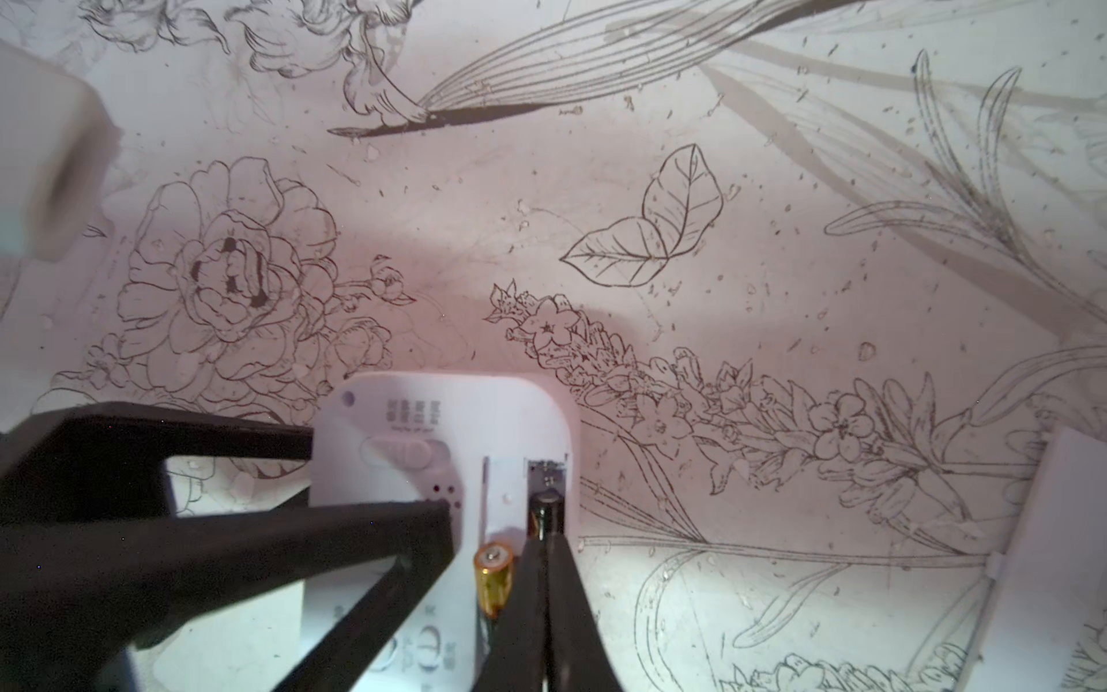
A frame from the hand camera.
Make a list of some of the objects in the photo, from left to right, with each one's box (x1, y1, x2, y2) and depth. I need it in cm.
white plastic device: [300, 372, 579, 692], 10.6 cm
battery: [473, 542, 514, 620], 10.1 cm
battery: [528, 487, 564, 539], 10.5 cm

